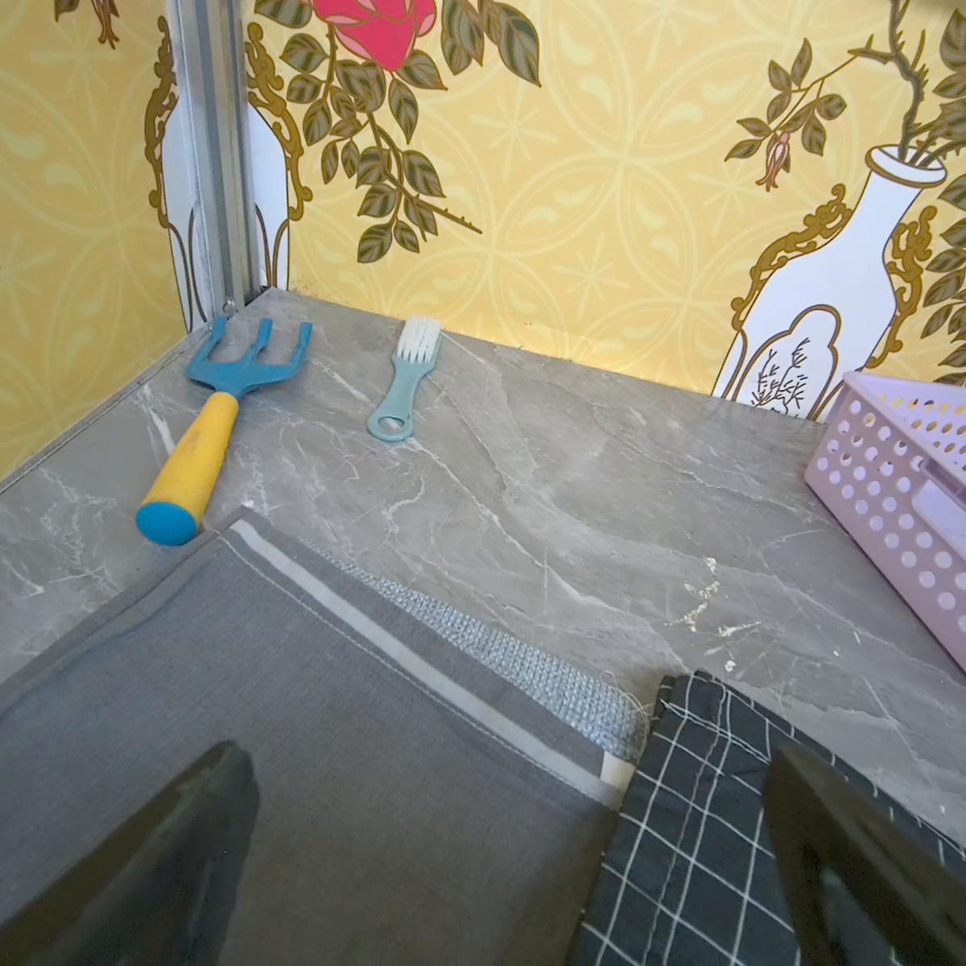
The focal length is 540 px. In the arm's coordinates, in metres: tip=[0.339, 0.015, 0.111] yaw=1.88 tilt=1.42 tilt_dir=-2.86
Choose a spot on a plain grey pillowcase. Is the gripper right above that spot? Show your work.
Plain grey pillowcase: at (309, 753)
Going straight down, the gripper lands: below the picture
Gap right in the picture ≈ -0.051 m
Gap up in the picture ≈ 0.056 m
Picture right, in the arm's axes = (cos(yaw), sin(yaw)) = (cos(1.88), sin(1.88)) = (-0.304, 0.953)
Picture up, in the arm's axes = (-sin(yaw), cos(yaw)) = (-0.953, -0.304)
Move = gap right × picture right + gap up × picture up = -0.051 × (-0.304, 0.953) + 0.056 × (-0.953, -0.304) = (-0.038, -0.066) m
Goal = tip + move = (0.339, 0.015) + (-0.038, -0.066) = (0.301, -0.051) m
Distance to move = √((-0.038)² + (-0.066)²) = 0.076 m
Lined up (within 0.02 m)? 0.076 ≥ 0.02, so no
